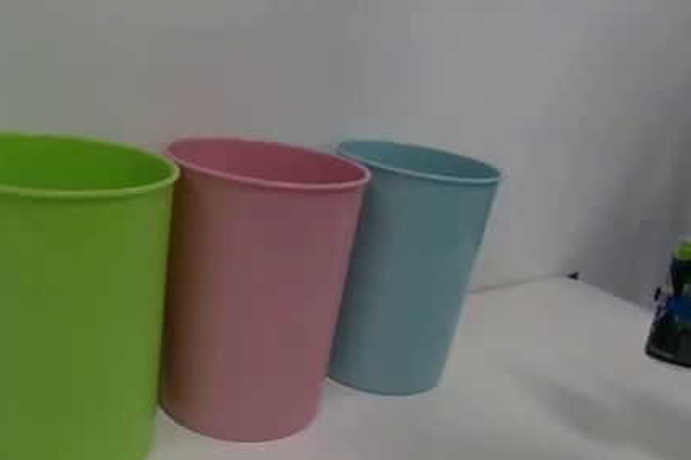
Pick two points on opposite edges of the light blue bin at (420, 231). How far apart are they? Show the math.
Real size ≈ 26.6 cm
Opposite edges: (396, 394), (421, 147)
Size in the image = √((421 − 396)² + (394 − 147)²) = 248 px
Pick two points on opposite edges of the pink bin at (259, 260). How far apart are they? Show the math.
Real size ≈ 26.8 cm
Opposite edges: (261, 439), (269, 142)
Size in the image = √((269 − 261)² + (439 − 142)²) = 297 px
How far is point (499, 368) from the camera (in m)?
0.736
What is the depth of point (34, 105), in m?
0.488
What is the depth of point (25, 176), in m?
0.478
